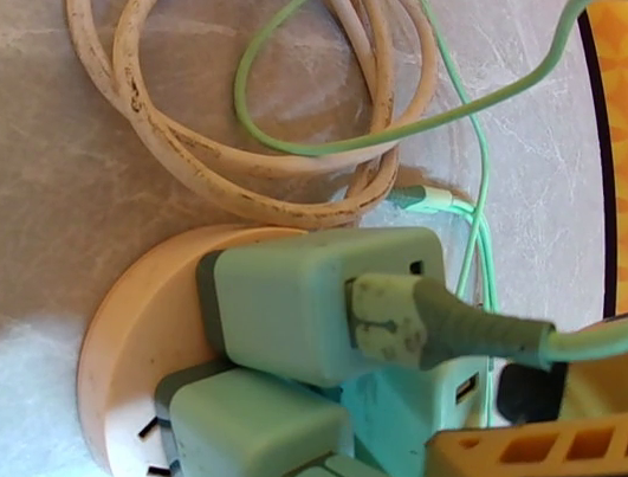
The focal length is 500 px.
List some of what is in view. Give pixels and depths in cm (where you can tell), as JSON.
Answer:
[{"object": "round white socket", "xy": [129, 339], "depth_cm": 10.7}, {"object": "coiled white cable", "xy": [134, 120]}]

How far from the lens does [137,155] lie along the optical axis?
0.134 m

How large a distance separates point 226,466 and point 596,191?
0.402 m

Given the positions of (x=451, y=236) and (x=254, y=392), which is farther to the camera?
(x=451, y=236)

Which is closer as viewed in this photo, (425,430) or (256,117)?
(425,430)

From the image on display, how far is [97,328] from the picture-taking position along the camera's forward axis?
12.1cm

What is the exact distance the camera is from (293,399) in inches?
3.68

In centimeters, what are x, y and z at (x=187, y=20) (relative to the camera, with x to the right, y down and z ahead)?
(-3.7, -6.8, 14.1)

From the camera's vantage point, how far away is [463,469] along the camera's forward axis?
7.1 centimetres

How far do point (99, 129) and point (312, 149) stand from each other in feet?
0.228

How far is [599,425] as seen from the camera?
68 millimetres

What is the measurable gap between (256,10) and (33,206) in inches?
3.82

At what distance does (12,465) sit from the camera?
111 millimetres

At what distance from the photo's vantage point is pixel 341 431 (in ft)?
0.289

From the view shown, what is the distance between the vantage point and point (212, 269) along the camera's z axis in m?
0.110

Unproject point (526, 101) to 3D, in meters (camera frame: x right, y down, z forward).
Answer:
(0.135, -0.087, 0.281)

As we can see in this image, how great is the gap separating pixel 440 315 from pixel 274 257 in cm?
3.4

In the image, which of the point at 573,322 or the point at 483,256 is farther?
the point at 573,322
